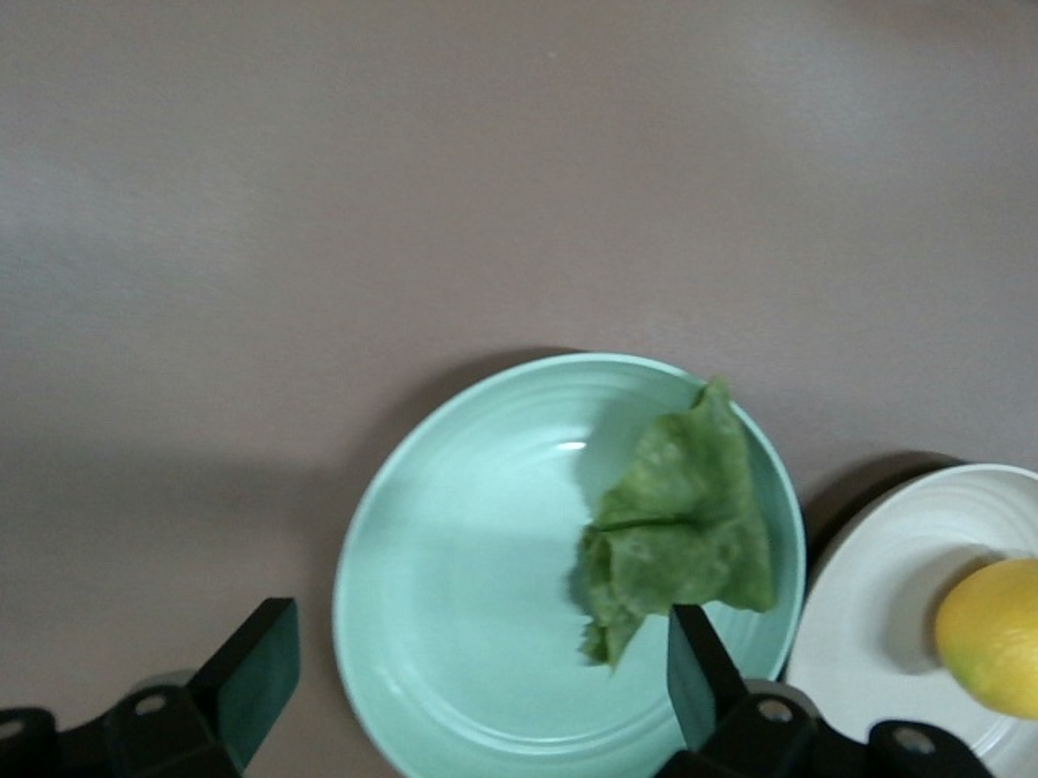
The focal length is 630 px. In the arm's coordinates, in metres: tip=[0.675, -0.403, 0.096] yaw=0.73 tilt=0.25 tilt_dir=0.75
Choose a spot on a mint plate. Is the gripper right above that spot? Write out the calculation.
Mint plate: at (453, 600)
Spot straight below the gripper: (443, 534)
Offset right in the image ≈ 0.003 m
Offset up in the image ≈ -0.028 m
Image right, in the arm's axes = (cos(yaw), sin(yaw)) = (cos(0.73), sin(0.73)) = (0.745, 0.667)
Image up, in the arm's axes = (-sin(yaw), cos(yaw)) = (-0.667, 0.745)
Move = offset right * image right + offset up * image up = 0.003 * (0.745, 0.667) + (-0.028) * (-0.667, 0.745) = (0.021, -0.019) m
New position = tip + move = (0.675, -0.403) + (0.021, -0.019) = (0.696, -0.422) m
Length of the move = sqrt(0.021^2 + (-0.019)^2) = 0.028 m
Lined up (within 0.02 m)? 0.028 >= 0.02, so no
